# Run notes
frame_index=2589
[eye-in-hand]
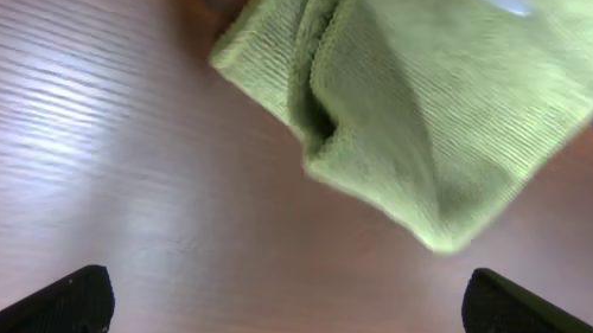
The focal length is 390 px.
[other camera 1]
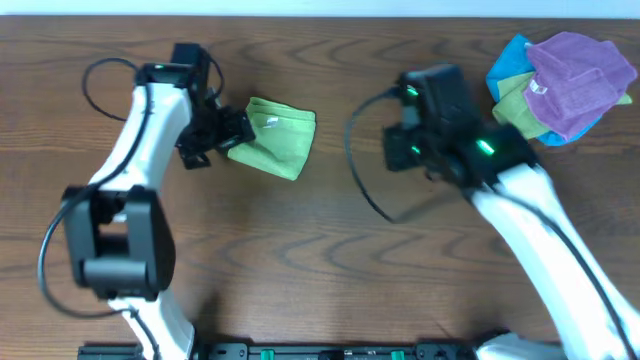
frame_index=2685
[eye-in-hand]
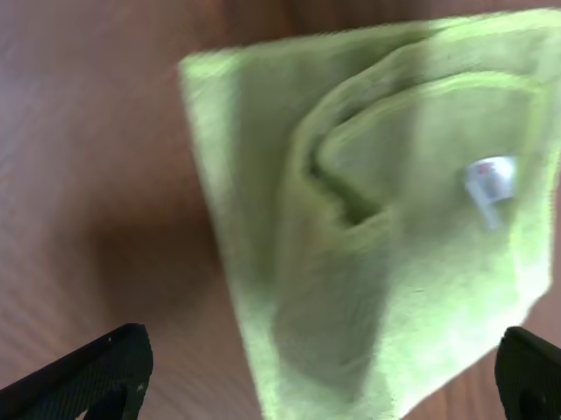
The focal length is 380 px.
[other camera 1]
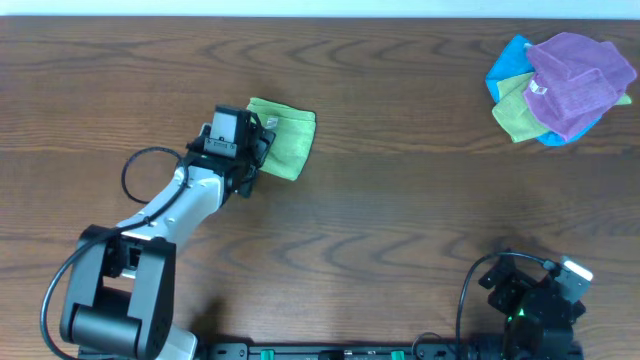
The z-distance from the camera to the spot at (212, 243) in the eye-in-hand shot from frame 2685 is 4.9 in.
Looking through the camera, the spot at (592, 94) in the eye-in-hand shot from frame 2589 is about 7.2 in away.
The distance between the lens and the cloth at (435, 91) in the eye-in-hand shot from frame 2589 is 6.5 in.
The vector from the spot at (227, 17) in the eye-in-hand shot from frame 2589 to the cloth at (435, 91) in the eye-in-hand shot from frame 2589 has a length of 3.6 in.
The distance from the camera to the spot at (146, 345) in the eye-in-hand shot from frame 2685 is 3.9 in.
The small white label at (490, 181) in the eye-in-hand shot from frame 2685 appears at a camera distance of 5.7 in.
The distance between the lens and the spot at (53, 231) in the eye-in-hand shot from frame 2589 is 6.8 in.
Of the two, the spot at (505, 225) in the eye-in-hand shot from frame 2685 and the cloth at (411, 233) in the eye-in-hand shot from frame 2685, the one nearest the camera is the cloth at (411, 233) in the eye-in-hand shot from frame 2685.
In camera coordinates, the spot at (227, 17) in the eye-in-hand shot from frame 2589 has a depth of 5.6 in.
